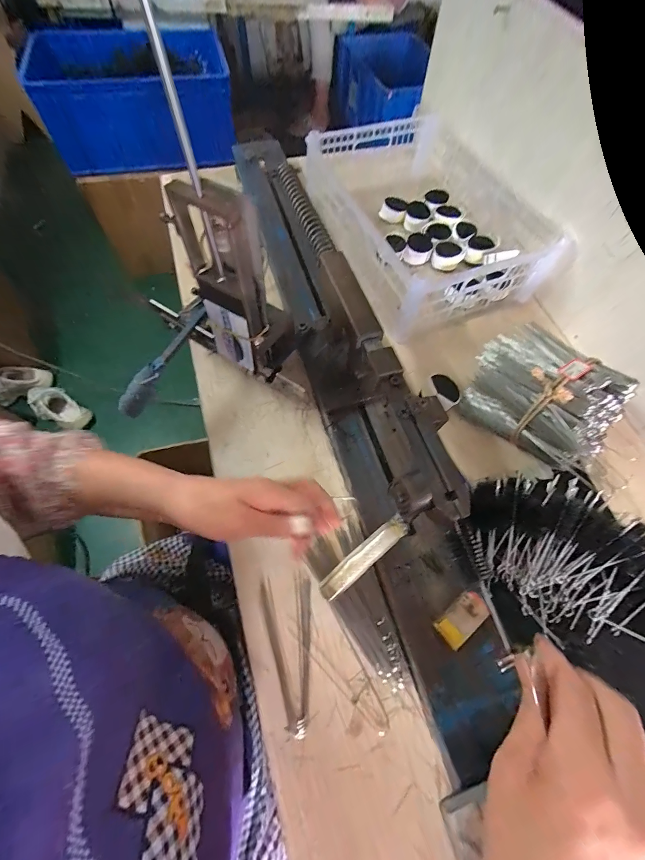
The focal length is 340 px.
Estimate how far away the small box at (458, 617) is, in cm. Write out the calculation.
Edge pixels: (483, 598), (442, 640)
Actual size ≈ 5.8 cm
Size in pixels = √((483 − 442)² + (640 − 598)²) = 59 px
Depth = focal length × actual size ÷ size in pixels = 340 × 5.8 ÷ 59 = 33.4 cm
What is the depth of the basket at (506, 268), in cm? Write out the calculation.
Edge pixels: (376, 123), (485, 311)
Actual size ≈ 37.8 cm
Size in pixels = √((485 − 376)² + (311 − 123)²) = 217 px
Depth = focal length × actual size ÷ size in pixels = 340 × 37.8 ÷ 217 = 59.2 cm
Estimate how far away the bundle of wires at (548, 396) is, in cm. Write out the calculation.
Edge pixels: (483, 346), (618, 421)
Actual size ≈ 20.7 cm
Size in pixels = √((618 − 483)² + (421 − 346)²) = 154 px
Depth = focal length × actual size ÷ size in pixels = 340 × 20.7 ÷ 154 = 45.7 cm
